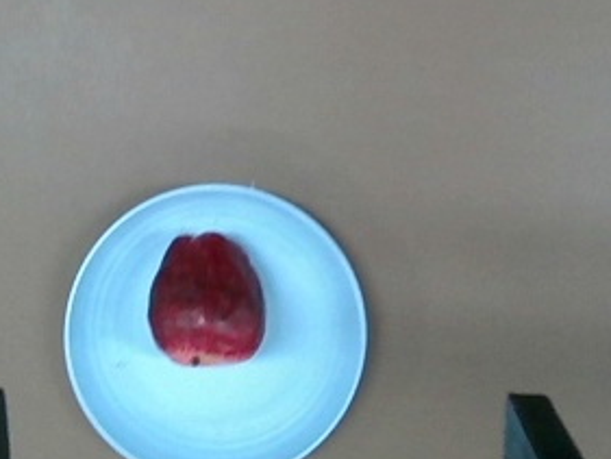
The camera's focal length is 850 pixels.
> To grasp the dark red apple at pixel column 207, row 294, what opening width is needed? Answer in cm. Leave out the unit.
7
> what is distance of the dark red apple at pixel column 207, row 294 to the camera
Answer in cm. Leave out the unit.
51
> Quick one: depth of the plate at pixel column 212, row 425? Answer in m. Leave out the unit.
0.57
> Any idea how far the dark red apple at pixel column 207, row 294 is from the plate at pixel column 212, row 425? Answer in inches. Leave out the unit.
5
